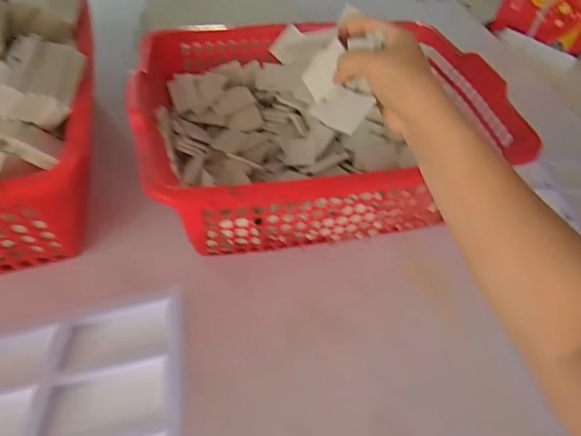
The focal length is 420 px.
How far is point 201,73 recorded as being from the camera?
0.68 metres

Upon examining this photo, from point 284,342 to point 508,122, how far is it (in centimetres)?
41.3

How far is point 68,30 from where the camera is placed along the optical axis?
58.8 centimetres

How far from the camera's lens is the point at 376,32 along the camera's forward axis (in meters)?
0.40

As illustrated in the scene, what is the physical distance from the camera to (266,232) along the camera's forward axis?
52.8cm

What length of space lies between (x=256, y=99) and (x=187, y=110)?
0.11 m

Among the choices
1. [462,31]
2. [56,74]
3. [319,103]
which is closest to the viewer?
[319,103]

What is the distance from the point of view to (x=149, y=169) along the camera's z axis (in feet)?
1.50

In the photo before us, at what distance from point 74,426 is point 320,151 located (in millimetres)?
425

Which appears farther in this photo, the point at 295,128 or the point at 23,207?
the point at 295,128

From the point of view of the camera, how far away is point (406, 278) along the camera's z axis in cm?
55.3

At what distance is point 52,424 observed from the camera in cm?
31.4

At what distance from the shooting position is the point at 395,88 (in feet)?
1.21

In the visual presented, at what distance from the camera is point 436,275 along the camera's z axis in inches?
21.20

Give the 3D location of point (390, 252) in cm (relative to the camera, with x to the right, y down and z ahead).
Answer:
(13.8, 4.8, 58.4)

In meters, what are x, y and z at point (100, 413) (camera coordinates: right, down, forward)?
(-0.149, 0.153, 0.333)

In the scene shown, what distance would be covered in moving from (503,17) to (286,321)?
3.779 feet

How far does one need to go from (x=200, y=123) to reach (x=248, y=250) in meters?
0.22

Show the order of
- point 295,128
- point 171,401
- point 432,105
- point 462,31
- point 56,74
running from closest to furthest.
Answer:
point 171,401 → point 432,105 → point 56,74 → point 295,128 → point 462,31

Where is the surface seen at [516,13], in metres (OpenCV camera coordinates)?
(0.632, -0.570, 1.182)

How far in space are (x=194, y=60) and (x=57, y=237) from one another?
34.7cm

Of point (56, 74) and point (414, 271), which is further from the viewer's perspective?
point (414, 271)
